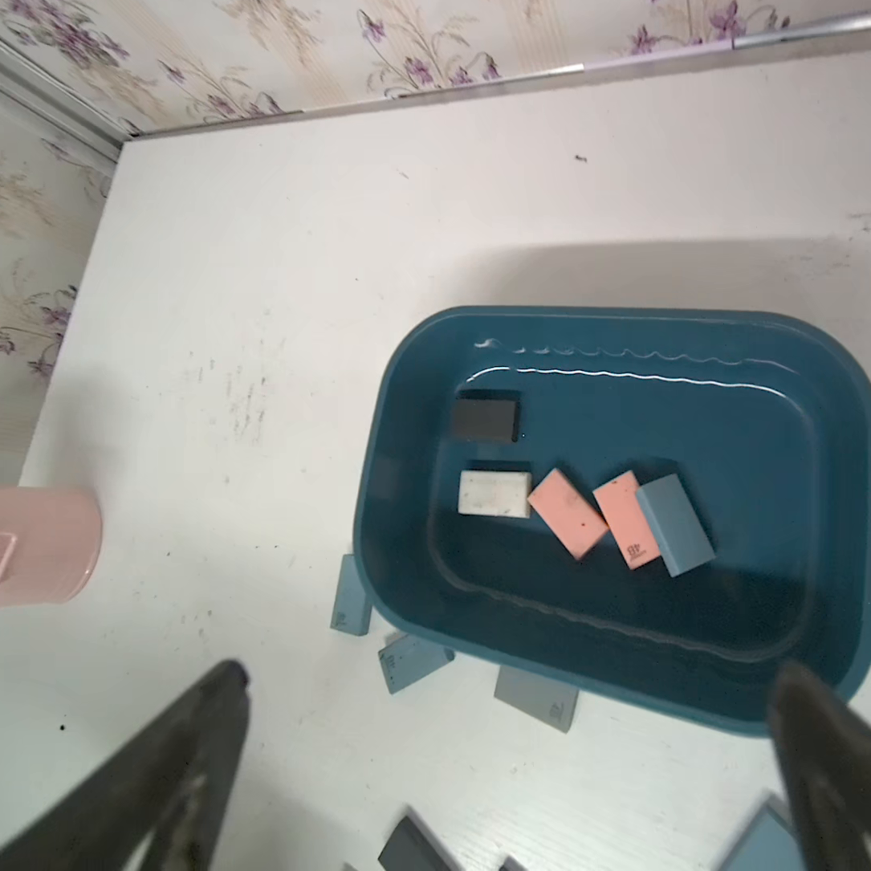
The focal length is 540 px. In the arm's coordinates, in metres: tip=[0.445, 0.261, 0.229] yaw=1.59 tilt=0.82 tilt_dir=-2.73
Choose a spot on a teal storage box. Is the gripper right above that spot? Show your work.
Teal storage box: pixel (735, 400)
Going straight down, the gripper lands at: (654, 602)
Error right in the picture: about 0.050 m
Error up in the picture: about 0.099 m
Picture right, in the arm's axes = (cos(yaw), sin(yaw)) = (cos(1.59), sin(1.59)) = (-0.019, 1.000)
Picture up, in the arm's axes = (-sin(yaw), cos(yaw)) = (-1.000, -0.019)
Move = error right * picture right + error up * picture up = 0.050 * (-0.019, 1.000) + 0.099 * (-1.000, -0.019) = (-0.100, 0.048) m
Target = tip + move = (0.445, 0.261) + (-0.100, 0.048) = (0.345, 0.309) m
Length of the move = sqrt((-0.100)^2 + 0.048^2) = 0.111 m
Lined up (within 0.02 m)? 0.111 >= 0.02, so no
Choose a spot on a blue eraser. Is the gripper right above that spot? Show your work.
Blue eraser: pixel (687, 551)
Going straight down, the gripper lands at: (654, 602)
Error right in the picture: about 0.019 m
Error up in the picture: about 0.025 m
Picture right, in the arm's axes = (cos(yaw), sin(yaw)) = (cos(1.59), sin(1.59)) = (-0.019, 1.000)
Picture up, in the arm's axes = (-sin(yaw), cos(yaw)) = (-1.000, -0.019)
Move = error right * picture right + error up * picture up = 0.019 * (-0.019, 1.000) + 0.025 * (-1.000, -0.019) = (-0.025, 0.019) m
Target = tip + move = (0.445, 0.261) + (-0.025, 0.019) = (0.420, 0.280) m
Length of the move = sqrt((-0.025)^2 + 0.019^2) = 0.031 m
Lined up (within 0.02 m)? 0.031 >= 0.02, so no
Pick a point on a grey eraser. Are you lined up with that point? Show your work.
Grey eraser: pixel (548, 698)
Going straight down, the gripper lands at: (654, 602)
Error right in the picture: about -0.059 m
Error up in the picture: about -0.047 m
Picture right, in the arm's axes = (cos(yaw), sin(yaw)) = (cos(1.59), sin(1.59)) = (-0.019, 1.000)
Picture up, in the arm's axes = (-sin(yaw), cos(yaw)) = (-1.000, -0.019)
Move = error right * picture right + error up * picture up = -0.059 * (-0.019, 1.000) + (-0.047) * (-1.000, -0.019) = (0.048, -0.058) m
Target = tip + move = (0.445, 0.261) + (0.048, -0.058) = (0.493, 0.203) m
Length of the move = sqrt(0.048^2 + (-0.058)^2) = 0.075 m
Lined up (within 0.02 m)? 0.075 >= 0.02, so no
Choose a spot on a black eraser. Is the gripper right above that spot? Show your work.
Black eraser: pixel (484, 421)
Going straight down, the gripper lands at: (654, 602)
Error right in the picture: about -0.096 m
Error up in the picture: about 0.099 m
Picture right, in the arm's axes = (cos(yaw), sin(yaw)) = (cos(1.59), sin(1.59)) = (-0.019, 1.000)
Picture up, in the arm's axes = (-sin(yaw), cos(yaw)) = (-1.000, -0.019)
Move = error right * picture right + error up * picture up = -0.096 * (-0.019, 1.000) + 0.099 * (-1.000, -0.019) = (-0.097, -0.098) m
Target = tip + move = (0.445, 0.261) + (-0.097, -0.098) = (0.348, 0.163) m
Length of the move = sqrt((-0.097)^2 + (-0.098)^2) = 0.138 m
Lined up (within 0.02 m)? 0.138 >= 0.02, so no
